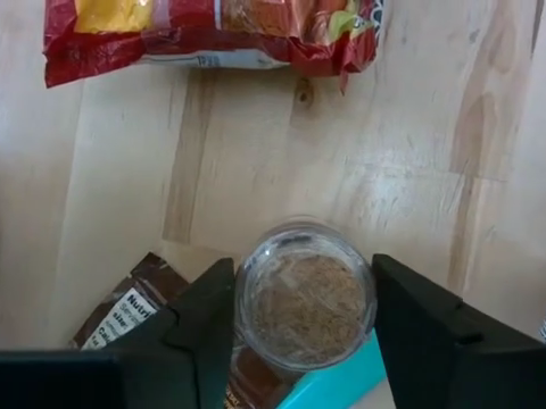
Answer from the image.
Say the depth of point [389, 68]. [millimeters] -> 145 mm from the camera.
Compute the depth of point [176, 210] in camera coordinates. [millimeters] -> Somewhere near 151 mm.
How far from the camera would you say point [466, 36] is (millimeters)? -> The depth is 143 mm.
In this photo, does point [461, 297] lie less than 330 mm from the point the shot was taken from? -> yes
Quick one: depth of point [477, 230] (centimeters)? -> 14.4 cm.
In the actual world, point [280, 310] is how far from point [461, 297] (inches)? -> They're about 3.6 in apart.
